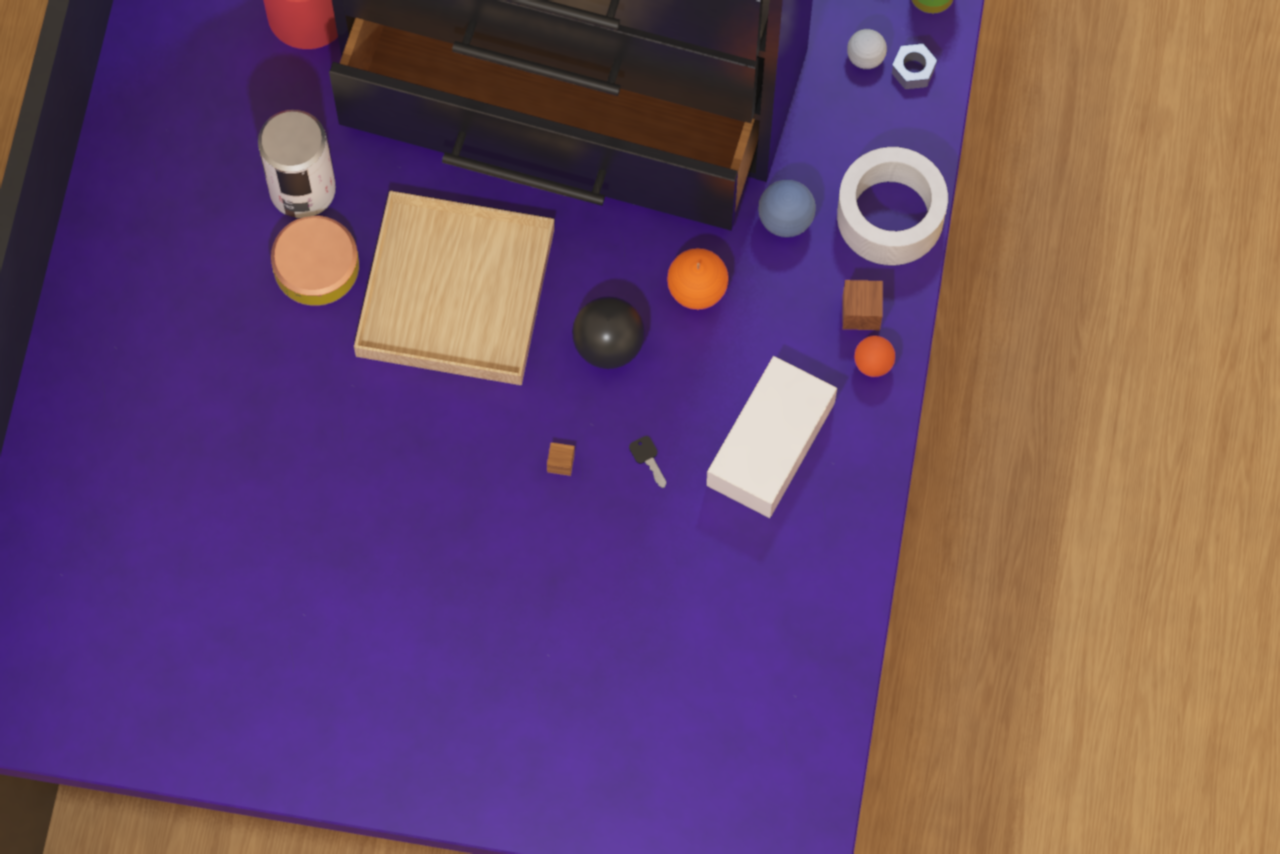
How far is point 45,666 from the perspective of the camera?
3.355 m

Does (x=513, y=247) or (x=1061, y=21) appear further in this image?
(x=1061, y=21)

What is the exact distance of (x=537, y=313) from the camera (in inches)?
137.01

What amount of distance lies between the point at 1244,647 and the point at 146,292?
1351mm

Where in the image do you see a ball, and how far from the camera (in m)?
(866, 49), 3.538 m

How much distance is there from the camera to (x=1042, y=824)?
3943 millimetres

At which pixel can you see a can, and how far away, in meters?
(297,163), 3.402 meters

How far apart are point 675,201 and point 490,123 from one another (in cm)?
20.0

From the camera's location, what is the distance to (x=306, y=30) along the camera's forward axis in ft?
11.613

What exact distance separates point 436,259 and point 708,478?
36.0 centimetres

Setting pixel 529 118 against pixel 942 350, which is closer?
pixel 529 118

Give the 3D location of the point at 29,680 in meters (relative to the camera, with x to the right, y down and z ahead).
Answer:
(-0.583, 0.242, 3.350)

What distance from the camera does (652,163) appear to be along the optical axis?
339.9cm

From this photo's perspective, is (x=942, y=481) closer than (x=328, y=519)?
No

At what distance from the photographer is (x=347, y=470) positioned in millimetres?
3423

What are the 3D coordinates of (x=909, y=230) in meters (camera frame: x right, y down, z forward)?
(0.266, -0.194, 3.459)

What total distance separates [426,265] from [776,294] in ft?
1.147

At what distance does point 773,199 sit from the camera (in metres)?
3.465

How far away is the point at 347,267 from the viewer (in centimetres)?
345.9
